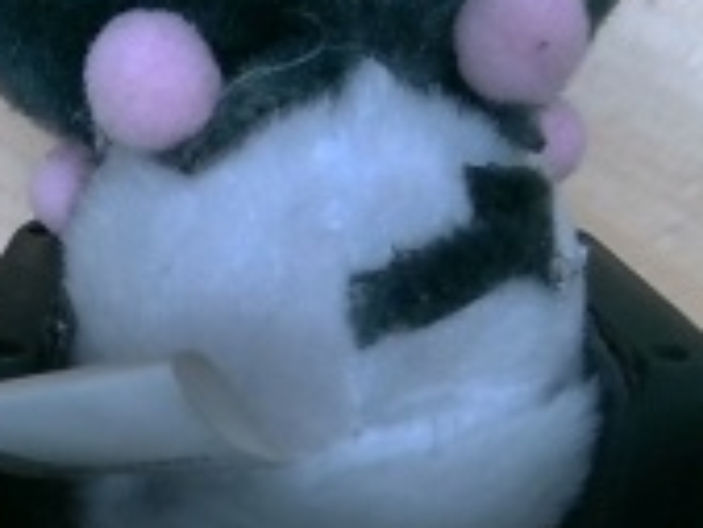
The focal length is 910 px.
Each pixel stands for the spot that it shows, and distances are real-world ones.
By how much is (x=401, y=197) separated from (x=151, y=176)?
19 millimetres

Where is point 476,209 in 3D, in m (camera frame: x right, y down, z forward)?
(0.008, -0.004, 0.065)

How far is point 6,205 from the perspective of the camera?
0.522 ft

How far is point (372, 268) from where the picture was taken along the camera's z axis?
6.2cm

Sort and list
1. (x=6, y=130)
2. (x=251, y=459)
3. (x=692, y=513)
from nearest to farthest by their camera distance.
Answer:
1. (x=251, y=459)
2. (x=692, y=513)
3. (x=6, y=130)

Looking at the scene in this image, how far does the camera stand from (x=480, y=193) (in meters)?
0.066

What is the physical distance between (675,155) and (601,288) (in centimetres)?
8.8

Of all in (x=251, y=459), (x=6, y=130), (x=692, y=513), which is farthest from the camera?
(x=6, y=130)

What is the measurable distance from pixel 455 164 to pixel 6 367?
40mm

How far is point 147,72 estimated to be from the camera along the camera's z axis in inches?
2.38

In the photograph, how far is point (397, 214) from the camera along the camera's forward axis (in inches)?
2.49

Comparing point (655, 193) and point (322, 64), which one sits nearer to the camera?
point (322, 64)

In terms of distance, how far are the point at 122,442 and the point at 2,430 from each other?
1.1 cm

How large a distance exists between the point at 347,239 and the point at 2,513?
0.037 metres

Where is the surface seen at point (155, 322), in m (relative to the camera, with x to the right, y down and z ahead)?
(-0.014, 0.004, 0.065)

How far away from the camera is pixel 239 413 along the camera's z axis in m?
0.061

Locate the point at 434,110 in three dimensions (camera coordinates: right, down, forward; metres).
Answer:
(0.006, -0.011, 0.066)

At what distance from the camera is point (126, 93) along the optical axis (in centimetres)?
6.1

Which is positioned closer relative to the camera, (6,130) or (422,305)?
(422,305)

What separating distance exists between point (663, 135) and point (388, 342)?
0.401ft

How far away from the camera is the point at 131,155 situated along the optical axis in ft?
0.224

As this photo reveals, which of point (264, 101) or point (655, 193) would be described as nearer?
point (264, 101)

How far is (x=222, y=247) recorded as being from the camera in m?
0.063
